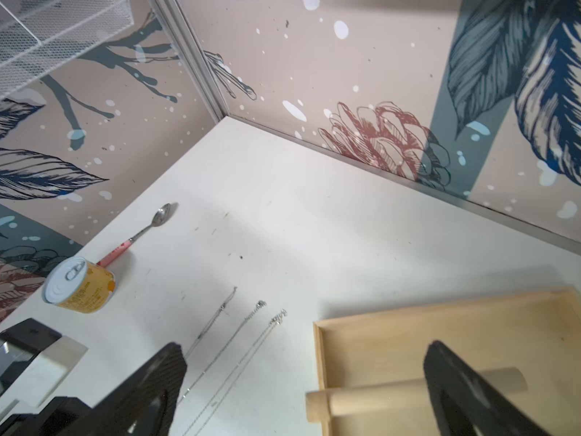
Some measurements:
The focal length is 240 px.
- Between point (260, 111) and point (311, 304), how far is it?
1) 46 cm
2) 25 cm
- 1) 46 cm
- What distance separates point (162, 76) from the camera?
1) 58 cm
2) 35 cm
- 1) 58 cm
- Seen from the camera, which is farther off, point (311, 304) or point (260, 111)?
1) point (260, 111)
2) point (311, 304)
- 1) point (260, 111)
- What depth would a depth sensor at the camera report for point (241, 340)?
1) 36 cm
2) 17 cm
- 1) 36 cm
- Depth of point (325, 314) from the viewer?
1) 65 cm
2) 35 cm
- 2) 35 cm
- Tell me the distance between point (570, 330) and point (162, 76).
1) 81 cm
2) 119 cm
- 1) 81 cm
